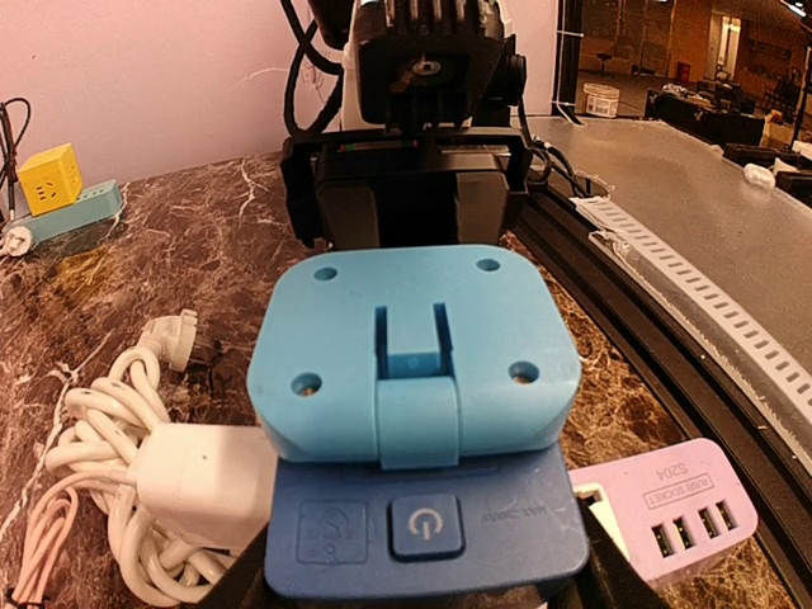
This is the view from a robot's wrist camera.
Suppose someone rolled the power button at pixel (x=426, y=529) directly at the plug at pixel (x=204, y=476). Would it head toward the left or right of the photo?
1) right 2) left
2
Which half of the photo, left or right, would you crop off to get rid of the plug?
1) left 2) right
1
